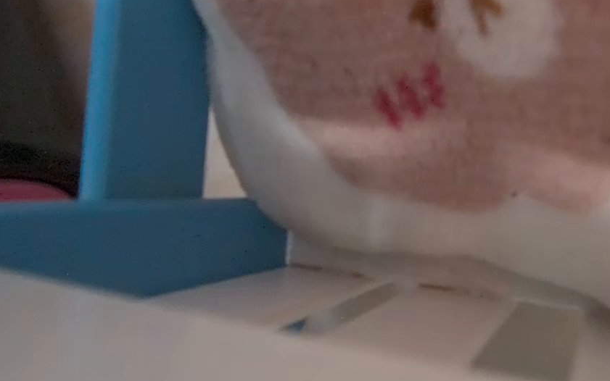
Along the camera's viewing axis, the spot at pixel x=88, y=256 is 8 centimeters out.
The actual distance between the spot at pixel x=88, y=256 and the spot at pixel x=157, y=61 is close to 3 centimeters.
The 3D distance between the spot at pixel x=162, y=240 and the spot at pixel x=355, y=14 comes to 5 centimeters.
The spot at pixel x=111, y=186 lies at roughly 8 centimeters from the camera.
The Euclidean distance from the spot at pixel x=156, y=234 to the spot at pixel x=111, y=186 measures 1 centimeter.
The distance between the camera and the spot at pixel x=157, y=61 comes out to 9 centimeters.
The distance from the camera to the spot at pixel x=162, y=240 is 8 centimeters.
The spot at pixel x=321, y=111 lies at roughly 7 centimeters from the camera.
